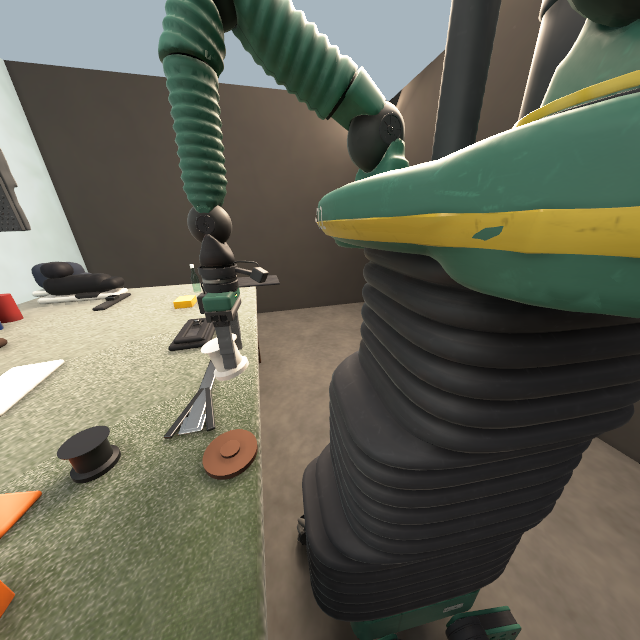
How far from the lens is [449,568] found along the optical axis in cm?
47.9

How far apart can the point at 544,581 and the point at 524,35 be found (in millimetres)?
2757

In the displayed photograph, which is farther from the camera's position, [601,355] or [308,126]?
[308,126]

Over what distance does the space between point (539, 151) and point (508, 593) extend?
130.8cm

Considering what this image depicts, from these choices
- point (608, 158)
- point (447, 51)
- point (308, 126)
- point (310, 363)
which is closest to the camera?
point (608, 158)

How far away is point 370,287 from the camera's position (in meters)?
0.44

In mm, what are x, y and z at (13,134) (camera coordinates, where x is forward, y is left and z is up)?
(1976, 2599, 1573)

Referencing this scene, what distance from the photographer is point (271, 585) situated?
2.650ft

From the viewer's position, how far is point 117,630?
0.26 metres

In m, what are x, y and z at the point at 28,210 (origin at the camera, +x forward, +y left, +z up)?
(2.027, 2.536, 0.953)

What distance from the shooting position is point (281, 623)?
73.0cm

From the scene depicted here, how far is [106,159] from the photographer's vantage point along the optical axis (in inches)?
92.40

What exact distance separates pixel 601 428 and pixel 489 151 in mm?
397

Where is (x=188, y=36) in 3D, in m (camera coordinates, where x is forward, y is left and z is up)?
(0.302, 0.170, 0.367)

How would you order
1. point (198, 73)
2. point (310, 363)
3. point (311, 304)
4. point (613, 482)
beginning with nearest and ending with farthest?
point (198, 73)
point (613, 482)
point (310, 363)
point (311, 304)

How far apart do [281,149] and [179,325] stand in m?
2.58

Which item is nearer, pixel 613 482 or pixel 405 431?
pixel 405 431

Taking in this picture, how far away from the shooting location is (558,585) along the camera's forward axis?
0.79m

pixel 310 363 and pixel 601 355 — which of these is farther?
pixel 310 363

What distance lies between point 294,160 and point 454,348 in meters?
3.19

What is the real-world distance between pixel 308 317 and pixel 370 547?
276.3 cm

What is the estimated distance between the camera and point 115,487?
0.40 m

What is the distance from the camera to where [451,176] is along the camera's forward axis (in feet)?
0.47
